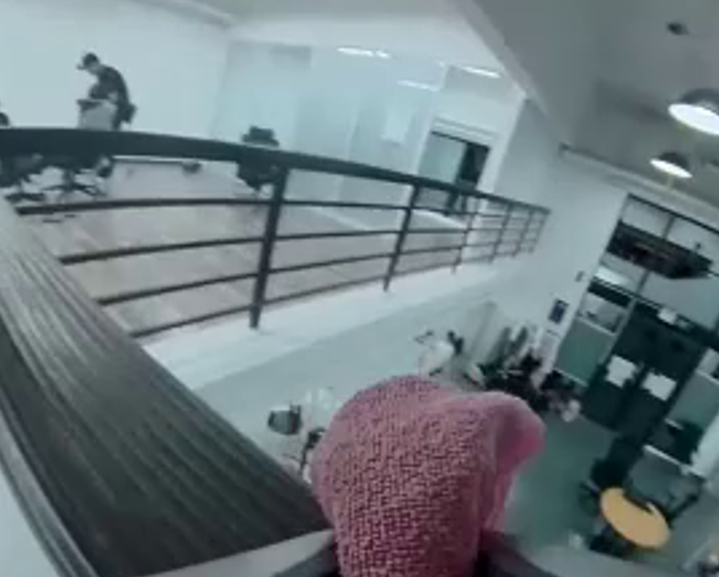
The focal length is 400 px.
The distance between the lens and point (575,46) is 382.2cm.
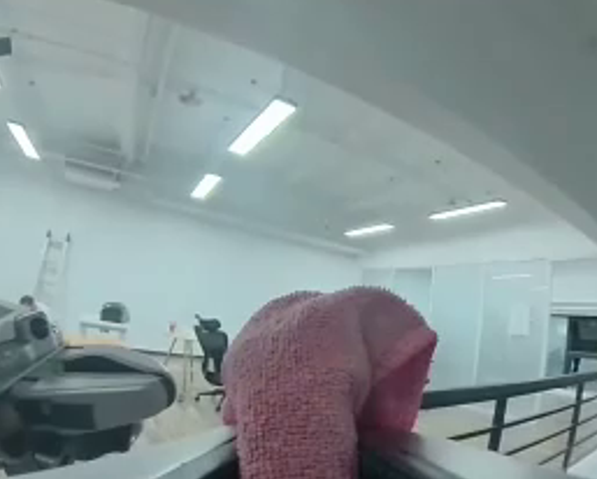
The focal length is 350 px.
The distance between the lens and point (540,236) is 472.4cm.
